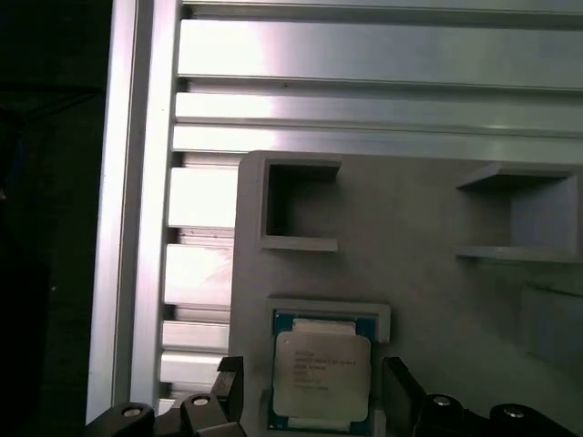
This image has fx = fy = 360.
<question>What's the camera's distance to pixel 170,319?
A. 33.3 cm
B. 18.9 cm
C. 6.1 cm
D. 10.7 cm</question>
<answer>B</answer>
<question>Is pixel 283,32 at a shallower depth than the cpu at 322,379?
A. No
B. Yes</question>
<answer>A</answer>
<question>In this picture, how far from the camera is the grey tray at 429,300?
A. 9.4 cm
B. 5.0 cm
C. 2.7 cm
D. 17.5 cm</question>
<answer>D</answer>
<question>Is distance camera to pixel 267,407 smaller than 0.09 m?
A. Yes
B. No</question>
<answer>B</answer>
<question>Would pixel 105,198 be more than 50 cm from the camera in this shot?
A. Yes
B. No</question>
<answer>B</answer>
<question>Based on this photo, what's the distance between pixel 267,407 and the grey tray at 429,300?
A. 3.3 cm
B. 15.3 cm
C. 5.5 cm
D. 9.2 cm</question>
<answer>D</answer>
